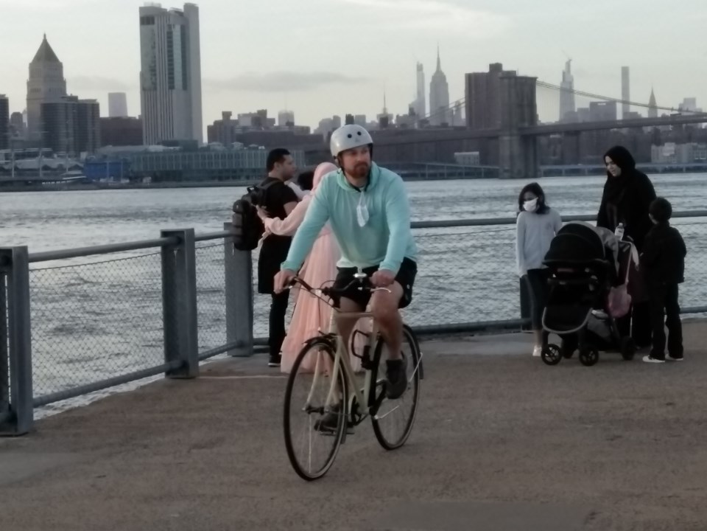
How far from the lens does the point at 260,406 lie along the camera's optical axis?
838cm

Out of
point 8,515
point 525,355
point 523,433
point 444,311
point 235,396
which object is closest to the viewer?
point 8,515

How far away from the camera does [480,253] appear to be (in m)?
13.4

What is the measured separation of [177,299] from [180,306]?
56 mm

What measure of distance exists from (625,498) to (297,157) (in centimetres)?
4646

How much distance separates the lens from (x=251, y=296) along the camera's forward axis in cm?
1091

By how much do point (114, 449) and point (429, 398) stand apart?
2180 millimetres

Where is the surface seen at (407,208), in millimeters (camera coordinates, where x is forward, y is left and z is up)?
(6363, -244, 258)

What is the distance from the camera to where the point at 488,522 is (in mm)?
5363

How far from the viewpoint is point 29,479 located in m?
6.42

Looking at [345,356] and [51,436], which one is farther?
[51,436]

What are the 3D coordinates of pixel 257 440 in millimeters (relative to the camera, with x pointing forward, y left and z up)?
(7242, 494, -898)

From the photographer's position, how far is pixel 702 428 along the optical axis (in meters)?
7.30

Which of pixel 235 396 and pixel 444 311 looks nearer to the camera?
pixel 235 396

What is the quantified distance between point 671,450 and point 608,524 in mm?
1536

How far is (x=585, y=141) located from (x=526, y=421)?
71047 mm

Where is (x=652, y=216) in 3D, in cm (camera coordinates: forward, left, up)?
(986, -209, 34)

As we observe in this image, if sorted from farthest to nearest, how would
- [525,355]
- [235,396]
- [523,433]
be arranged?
[525,355], [235,396], [523,433]

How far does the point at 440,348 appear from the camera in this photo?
11.2m

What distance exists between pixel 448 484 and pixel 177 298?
3.93 m

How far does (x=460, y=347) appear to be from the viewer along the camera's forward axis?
11188mm

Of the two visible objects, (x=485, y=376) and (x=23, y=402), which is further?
(x=485, y=376)

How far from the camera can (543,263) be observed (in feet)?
33.2
